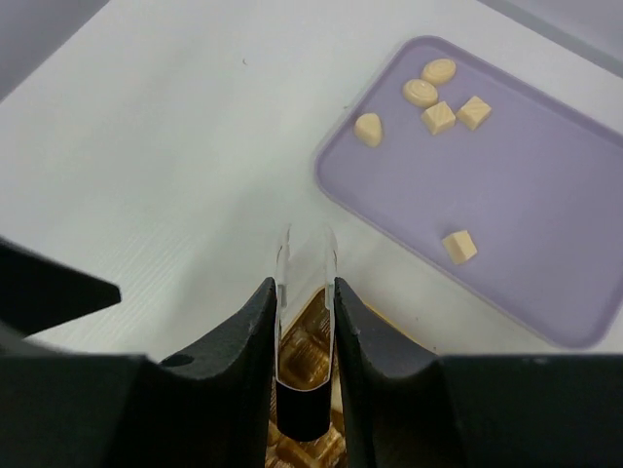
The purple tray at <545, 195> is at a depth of 14.8 inches.
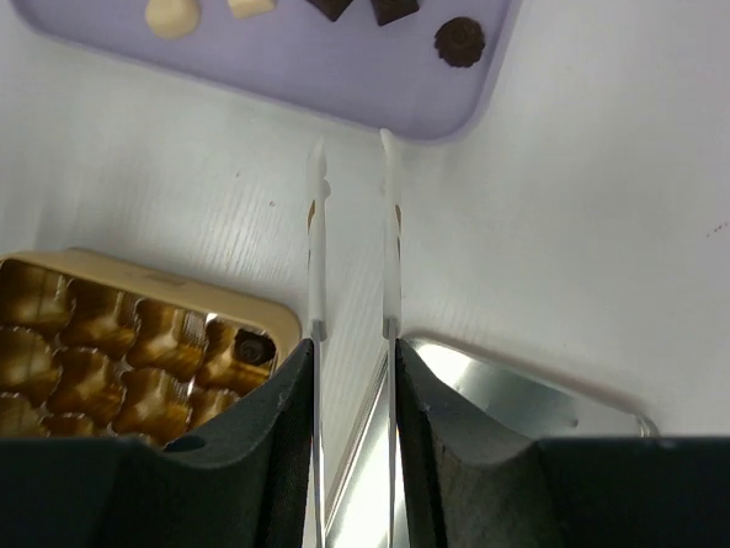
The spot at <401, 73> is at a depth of 11.8 inches.
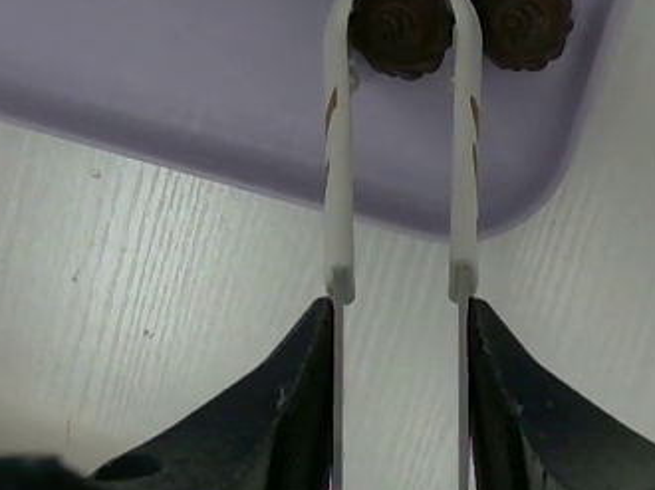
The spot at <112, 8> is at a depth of 9.1 inches.
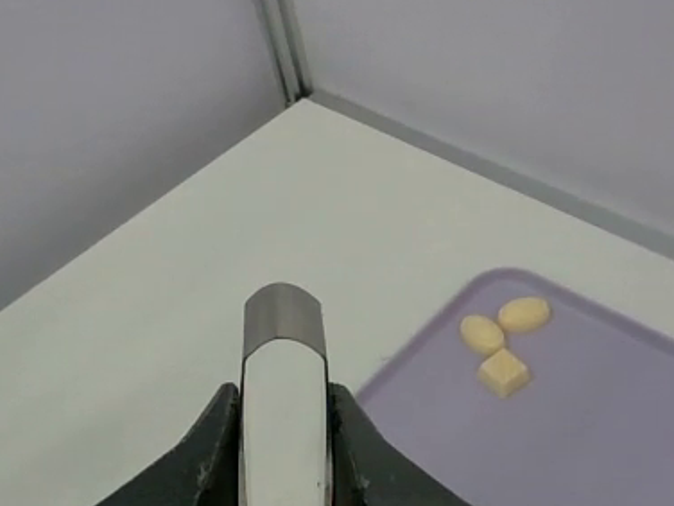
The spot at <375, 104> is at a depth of 30.3 inches.
